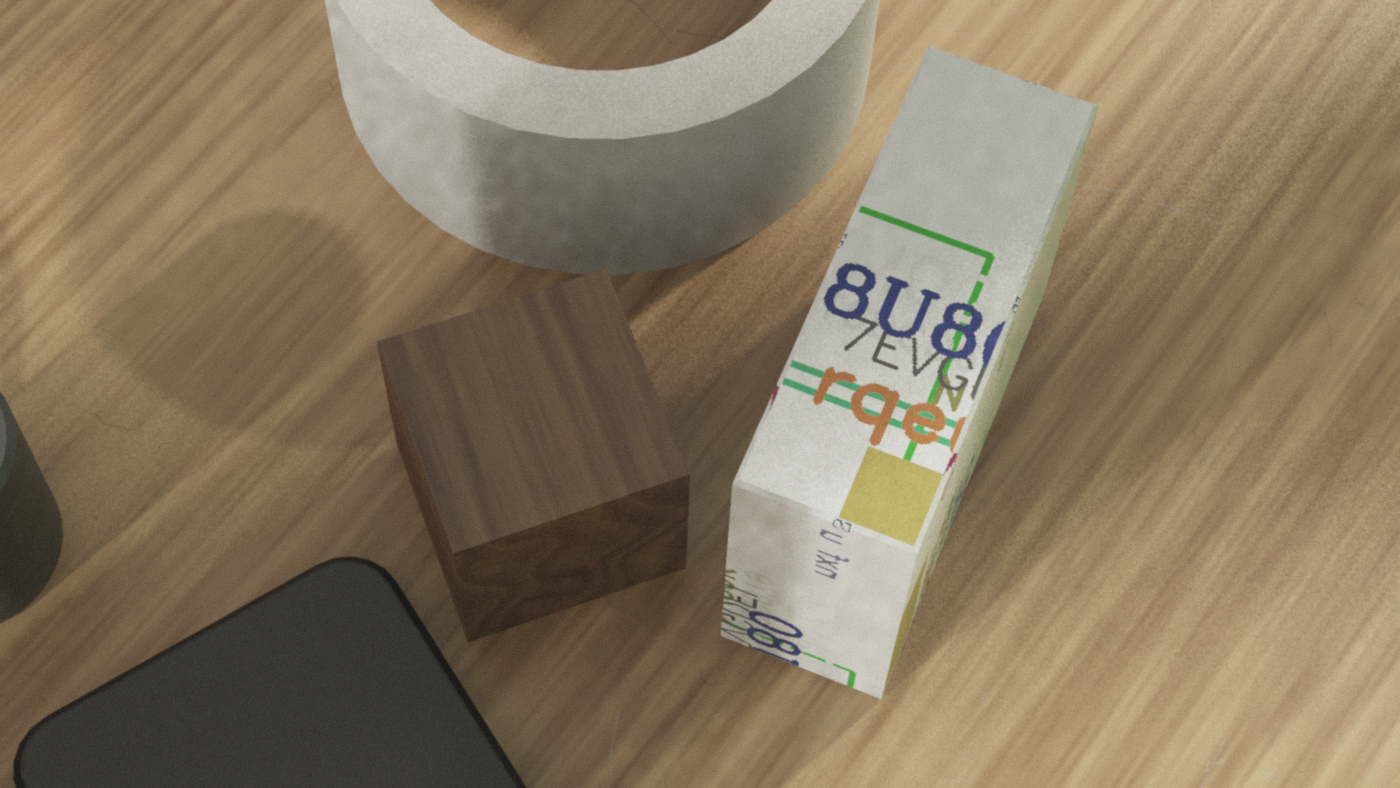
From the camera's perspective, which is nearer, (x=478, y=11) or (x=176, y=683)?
(x=176, y=683)

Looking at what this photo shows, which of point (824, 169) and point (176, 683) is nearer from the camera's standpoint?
point (176, 683)

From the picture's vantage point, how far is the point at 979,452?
1.546 ft

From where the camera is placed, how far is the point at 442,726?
441mm

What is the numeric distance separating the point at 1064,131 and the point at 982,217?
0.070 ft

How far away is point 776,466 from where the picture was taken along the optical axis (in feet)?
1.31

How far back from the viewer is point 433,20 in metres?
0.46

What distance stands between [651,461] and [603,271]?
0.118ft

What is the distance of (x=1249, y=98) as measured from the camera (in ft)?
1.67

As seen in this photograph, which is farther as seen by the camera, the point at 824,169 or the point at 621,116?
the point at 824,169

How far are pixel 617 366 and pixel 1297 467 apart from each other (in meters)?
0.13

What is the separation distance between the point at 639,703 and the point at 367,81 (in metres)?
0.12

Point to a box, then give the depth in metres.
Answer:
(900, 370), 0.407 metres

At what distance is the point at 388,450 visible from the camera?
0.47 meters

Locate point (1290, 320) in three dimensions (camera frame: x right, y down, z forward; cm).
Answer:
(10.9, -1.4, 48.8)

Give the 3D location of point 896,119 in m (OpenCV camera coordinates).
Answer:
(0.032, -0.045, 0.428)

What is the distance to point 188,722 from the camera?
441mm

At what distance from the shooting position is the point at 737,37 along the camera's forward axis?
45.5 centimetres
